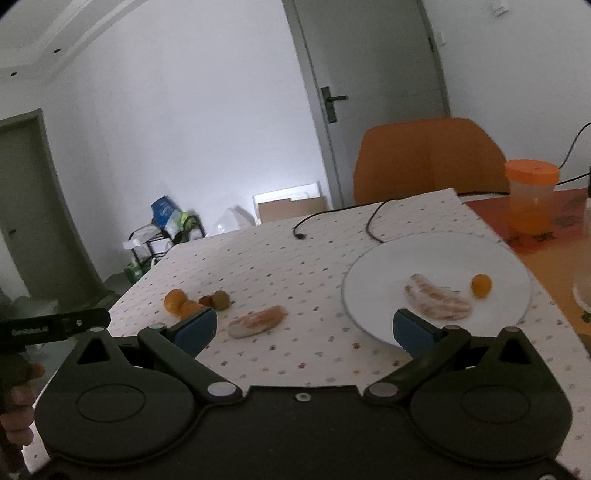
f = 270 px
Tell me how far into the scene the small orange fruit @ column 481, row 285 sits, measured from the camera. (Unit: cm) A rough figure will do. Answer in a sentence.
The small orange fruit @ column 481, row 285 appears at a camera distance of 25 cm.
Which is closer: the orange-lidded jar @ column 531, row 196, the spot at column 352, row 348? Answer in a sentence.
The orange-lidded jar @ column 531, row 196 and the spot at column 352, row 348 differ in depth, and the closer of them is the spot at column 352, row 348.
Estimate how far from the lens the white plate @ column 436, row 255 is. (Unit: cm) A rough figure will do. Answer in a sentence.
The depth at the white plate @ column 436, row 255 is 32 cm.
Distance of the spot at column 138, row 167 relative to the small orange fruit @ column 481, row 285? (Unit: cm) A rough figure will do. Answer in a sentence.
Going straight from the small orange fruit @ column 481, row 285 to the spot at column 138, row 167 covers 228 cm.
Find the depth of the spot at column 345, row 121. (Unit: cm) A rough figure will do. Answer in a sentence.
By my estimate, the spot at column 345, row 121 is 156 cm from the camera.
Quick one: depth of the spot at column 279, row 150? (Unit: cm) A rough figure will do. Answer in a sentence.
From the viewpoint of this photo, the spot at column 279, row 150 is 170 cm away.
I'd like the distance from the camera to the spot at column 326, row 36. (Unit: cm) A rough figure will do. Answer in a sentence.
Relative to the camera, the spot at column 326, row 36 sits at a depth of 132 cm.
